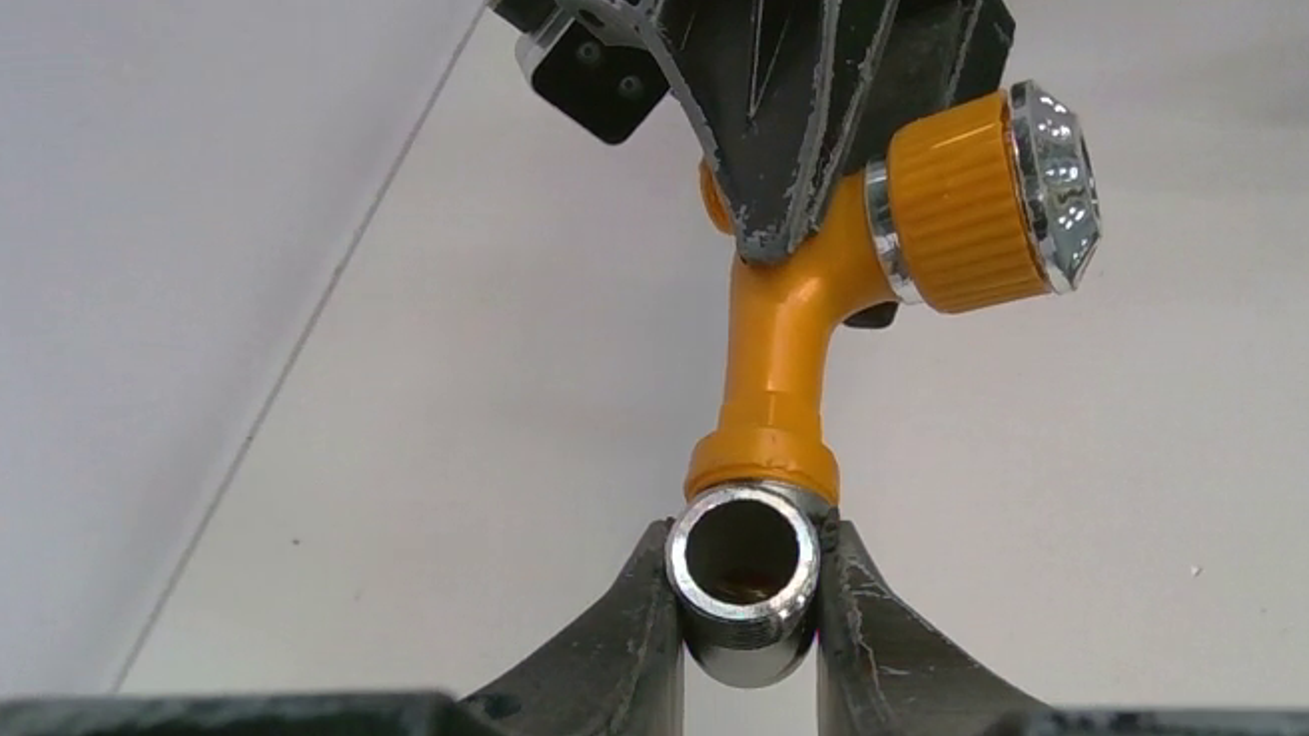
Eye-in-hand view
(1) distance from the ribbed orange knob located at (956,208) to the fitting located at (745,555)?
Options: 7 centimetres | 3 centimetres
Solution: 7 centimetres
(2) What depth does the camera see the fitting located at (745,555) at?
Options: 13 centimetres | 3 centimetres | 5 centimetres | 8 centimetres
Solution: 13 centimetres
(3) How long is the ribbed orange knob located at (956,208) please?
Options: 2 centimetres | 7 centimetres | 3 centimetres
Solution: 3 centimetres
